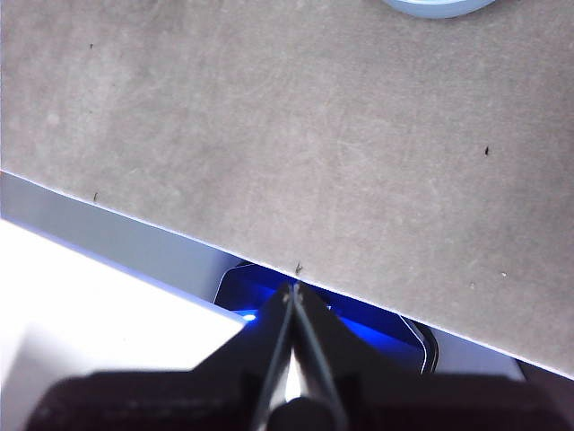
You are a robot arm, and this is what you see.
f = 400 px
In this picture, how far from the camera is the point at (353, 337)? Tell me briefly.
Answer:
About 0.09 metres from the camera.
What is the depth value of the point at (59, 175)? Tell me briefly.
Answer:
Depth: 0.41 metres.
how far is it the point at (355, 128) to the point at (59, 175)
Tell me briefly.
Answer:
approx 0.30 metres
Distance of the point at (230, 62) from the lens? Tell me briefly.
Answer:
0.36 metres, roughly.
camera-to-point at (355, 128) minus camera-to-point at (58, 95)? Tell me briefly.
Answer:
About -0.10 metres.
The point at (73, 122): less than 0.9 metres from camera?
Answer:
yes
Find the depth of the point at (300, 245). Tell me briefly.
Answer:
Estimated at 0.32 metres.
